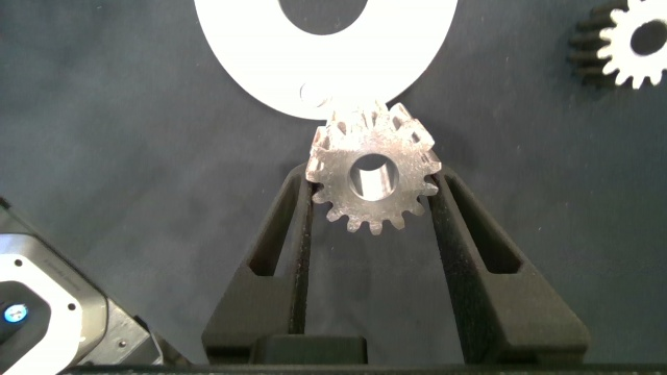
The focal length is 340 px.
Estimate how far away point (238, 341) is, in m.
0.064
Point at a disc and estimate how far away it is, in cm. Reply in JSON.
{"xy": [304, 71], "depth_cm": 18.5}
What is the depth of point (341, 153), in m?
0.103
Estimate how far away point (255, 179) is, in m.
0.217
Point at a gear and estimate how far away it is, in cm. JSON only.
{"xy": [376, 135], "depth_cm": 10.0}
